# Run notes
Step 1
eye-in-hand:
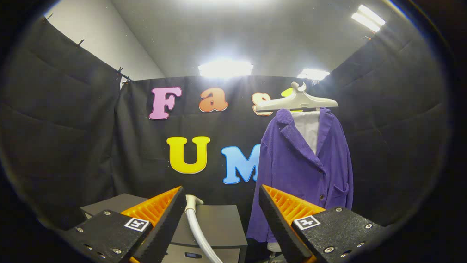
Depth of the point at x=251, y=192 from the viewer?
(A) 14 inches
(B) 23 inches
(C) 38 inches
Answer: (C) 38 inches
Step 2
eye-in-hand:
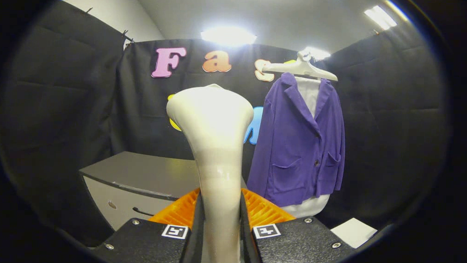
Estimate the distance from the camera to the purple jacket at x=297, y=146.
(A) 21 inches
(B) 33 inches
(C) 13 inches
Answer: (A) 21 inches
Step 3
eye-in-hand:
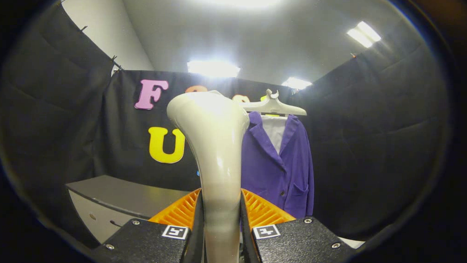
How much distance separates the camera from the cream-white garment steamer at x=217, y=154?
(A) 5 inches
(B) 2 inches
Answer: (A) 5 inches
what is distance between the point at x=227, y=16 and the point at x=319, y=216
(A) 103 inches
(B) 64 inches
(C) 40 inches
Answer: (A) 103 inches
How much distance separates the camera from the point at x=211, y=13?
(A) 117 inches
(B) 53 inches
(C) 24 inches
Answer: (B) 53 inches
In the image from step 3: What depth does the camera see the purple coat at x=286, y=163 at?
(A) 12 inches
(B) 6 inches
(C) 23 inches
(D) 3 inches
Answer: (C) 23 inches
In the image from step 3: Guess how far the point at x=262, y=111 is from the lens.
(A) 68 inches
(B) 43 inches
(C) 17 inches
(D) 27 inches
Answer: (D) 27 inches
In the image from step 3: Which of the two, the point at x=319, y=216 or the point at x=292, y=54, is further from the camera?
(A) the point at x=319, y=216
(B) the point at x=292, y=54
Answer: (B) the point at x=292, y=54
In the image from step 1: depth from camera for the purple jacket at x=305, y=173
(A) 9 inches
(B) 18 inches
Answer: (B) 18 inches
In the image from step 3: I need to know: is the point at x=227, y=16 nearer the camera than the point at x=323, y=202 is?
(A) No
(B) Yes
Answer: (A) No
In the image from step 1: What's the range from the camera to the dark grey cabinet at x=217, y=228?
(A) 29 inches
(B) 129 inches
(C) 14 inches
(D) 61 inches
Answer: (C) 14 inches
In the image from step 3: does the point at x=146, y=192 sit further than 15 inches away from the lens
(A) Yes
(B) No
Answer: (A) Yes
